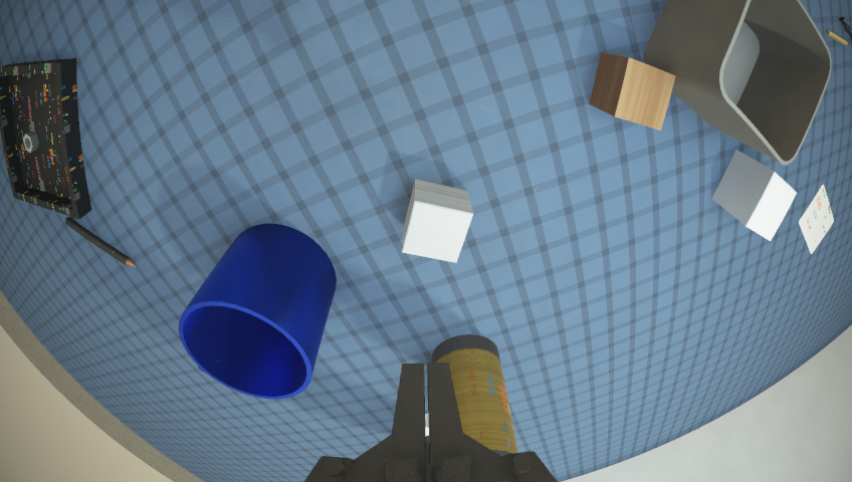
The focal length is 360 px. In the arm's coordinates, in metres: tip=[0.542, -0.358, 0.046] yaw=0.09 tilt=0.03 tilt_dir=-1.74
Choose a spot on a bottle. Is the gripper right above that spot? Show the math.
Bottle: pixel (479, 391)
Going straight down, the gripper lands at: (423, 207)
Gap right in the image ≈ 0.036 m
Gap up in the image ≈ -0.130 m
Image right, in the arm's axes = (cos(yaw), sin(yaw)) = (cos(0.09), sin(0.09)) = (0.996, 0.090)
Image up, in the arm's axes = (-sin(yaw), cos(yaw)) = (-0.090, 0.996)
Move = gap right × image right + gap up × image up = 0.036 × (0.996, 0.090) + (-0.130) × (-0.090, 0.996) = (0.048, -0.126) m
New position = tip + move = (0.542, -0.358) + (0.048, -0.126) = (0.590, -0.484) m
Distance to move = √(0.048² + (-0.126)²) = 0.135 m
Lined up (within 0.02 m)? 0.135 ≥ 0.02, so no
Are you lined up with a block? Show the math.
Block: pixel (436, 221)
Going straight down, the gripper lands at: (423, 207)
Gap right in the image ≈ 0.007 m
Gap up in the image ≈ -0.008 m
Image right, in the arm's axes = (cos(yaw), sin(yaw)) = (cos(0.09), sin(0.09)) = (0.996, 0.090)
Image up, in the arm's axes = (-sin(yaw), cos(yaw)) = (-0.090, 0.996)
Move = gap right × image right + gap up × image up = 0.007 × (0.996, 0.090) + (-0.008) × (-0.090, 0.996) = (0.008, -0.007) m
New position = tip + move = (0.542, -0.358) + (0.008, -0.007) = (0.550, -0.365) m
Distance to move = √(0.008² + (-0.007)²) = 0.011 m
Lined up (within 0.02 m)? 0.011 < 0.02, so yes
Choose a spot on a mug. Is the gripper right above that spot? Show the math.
Mug: pixel (271, 291)
Going straight down, the gripper lands at: (423, 207)
Gap right in the image ≈ -0.081 m
Gap up in the image ≈ -0.031 m
Image right, in the arm's axes = (cos(yaw), sin(yaw)) = (cos(0.09), sin(0.09)) = (0.996, 0.090)
Image up, in the arm's axes = (-sin(yaw), cos(yaw)) = (-0.090, 0.996)
Move = gap right × image right + gap up × image up = -0.081 × (0.996, 0.090) + (-0.031) × (-0.090, 0.996) = (-0.078, -0.038) m
New position = tip + move = (0.542, -0.358) + (-0.078, -0.038) = (0.464, -0.396) m
Distance to move = √((-0.078)² + (-0.038)²) = 0.087 m
Lined up (within 0.02 m)? 0.087 ≥ 0.02, so no
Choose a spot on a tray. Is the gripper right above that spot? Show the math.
Tray: pixel (47, 156)
Going straight down, the gripper lands at: (423, 207)
Gap right in the image ≈ -0.324 m
Gap up in the image ≈ 0.056 m
Image right, in the arm's axes = (cos(yaw), sin(yaw)) = (cos(0.09), sin(0.09)) = (0.996, 0.090)
Image up, in the arm's axes = (-sin(yaw), cos(yaw)) = (-0.090, 0.996)
Move = gap right × image right + gap up × image up = -0.324 × (0.996, 0.090) + 0.056 × (-0.090, 0.996) = (-0.328, 0.027) m
New position = tip + move = (0.542, -0.358) + (-0.328, 0.027) = (0.214, -0.331) m
Distance to move = √((-0.328)² + 0.027²) = 0.329 m
Lined up (within 0.02 m)? 0.329 ≥ 0.02, so no
